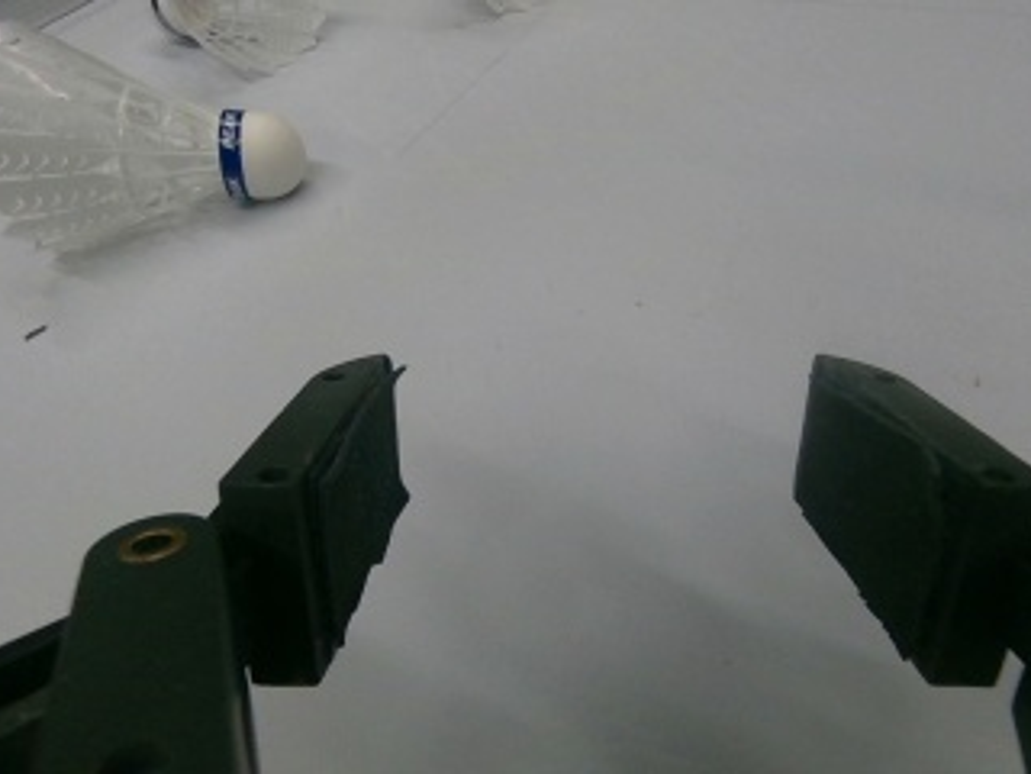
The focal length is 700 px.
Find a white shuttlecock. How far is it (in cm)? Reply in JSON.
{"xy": [101, 153], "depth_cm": 18.8}
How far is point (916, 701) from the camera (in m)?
0.11
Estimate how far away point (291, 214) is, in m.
0.21
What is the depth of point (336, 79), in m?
0.27
